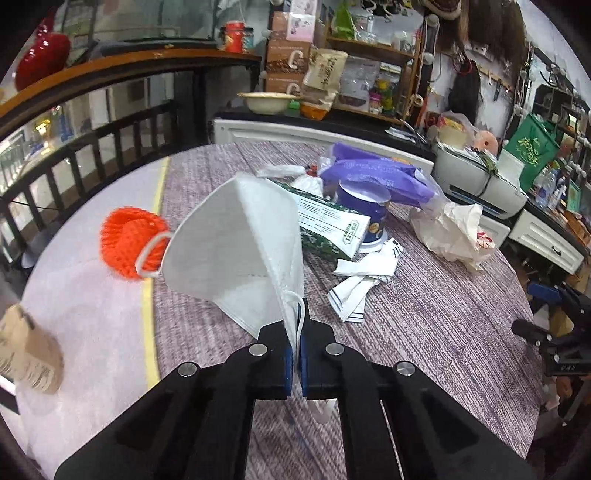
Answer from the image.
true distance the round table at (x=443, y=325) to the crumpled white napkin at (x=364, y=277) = 4.1 inches
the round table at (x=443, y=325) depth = 7.3 inches
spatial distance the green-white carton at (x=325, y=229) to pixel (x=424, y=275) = 5.4 inches
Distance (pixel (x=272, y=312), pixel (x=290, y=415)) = 3.0 inches
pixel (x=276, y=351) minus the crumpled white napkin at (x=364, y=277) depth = -4.6 inches
